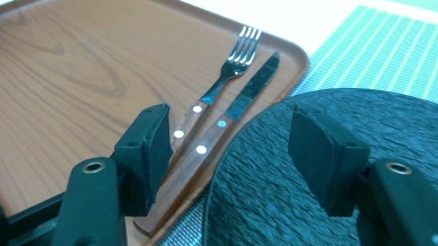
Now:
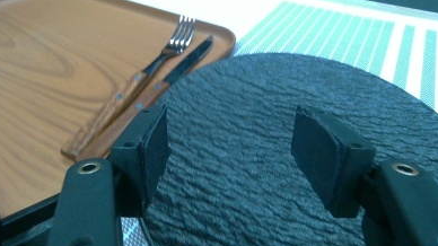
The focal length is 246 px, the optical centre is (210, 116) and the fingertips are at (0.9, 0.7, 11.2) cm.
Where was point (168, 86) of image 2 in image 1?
[234, 124]
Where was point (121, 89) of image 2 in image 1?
[180, 123]
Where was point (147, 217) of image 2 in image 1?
out of view
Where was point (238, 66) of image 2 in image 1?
[319, 104]
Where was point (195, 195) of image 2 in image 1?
out of view
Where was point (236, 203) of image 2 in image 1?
out of view
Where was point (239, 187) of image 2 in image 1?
out of view
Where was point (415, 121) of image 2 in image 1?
out of view
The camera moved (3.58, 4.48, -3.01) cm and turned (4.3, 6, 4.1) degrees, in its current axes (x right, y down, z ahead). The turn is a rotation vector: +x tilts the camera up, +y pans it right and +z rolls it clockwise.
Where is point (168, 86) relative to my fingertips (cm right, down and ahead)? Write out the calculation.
In image 1: (234, 124)
Lens distortion: small
Corrected for the turn = (234, 124) rotated by (-4.3, -6, -4.1) degrees = (209, 142)
Parallax in y = 142 - 86 = 56 px
Pixels from centre = 142 - 116 = 26 px
Depth = (focal length * move down - pixels from centre * move ahead) / parallax = (246 * 4.48 - 26 * (-3.01)) / 56 = (1102.08 - (-78.26)) / 56 = 1180.34 / 56 = 21.1 cm
Right of the camera = (x - centre x) * depth / focal length = (168 - 210) * 21.1 / 246 = -3.6 cm
Down from the camera = (y - centre y) * depth / focal length = (86 - 116) * 21.1 / 246 = -2.6 cm
Offset = (right, down, depth) - fingertips = (-3.6, -2.6, 21.1) - (0.9, 0.7, 11.2) = (-4.5, -3.3, 9.9) cm
Would closing now pinch that exact spot? no
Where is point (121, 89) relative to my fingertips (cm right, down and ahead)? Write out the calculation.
In image 1: (180, 123)
Lens distortion: small
Corrected for the turn = (180, 123) rotated by (-4.3, -6, -4.1) degrees = (154, 145)
Parallax in y = 145 - 89 = 56 px
Pixels from centre = 145 - 116 = 29 px
Depth = (focal length * move down - pixels from centre * move ahead) / parallax = (246 * 4.48 - 29 * (-3.01)) / 56 = (1102.08 - (-87.29)) / 56 = 1189.37 / 56 = 21.2 cm
Right of the camera = (x - centre x) * depth / focal length = (121 - 210) * 21.2 / 246 = -7.7 cm
Down from the camera = (y - centre y) * depth / focal length = (89 - 116) * 21.2 / 246 = -2.3 cm
Offset = (right, down, depth) - fingertips = (-7.7, -2.3, 21.2) - (0.9, 0.7, 11.2) = (-8.6, -3.0, 10.0) cm
Would closing now pinch that exact spot? no
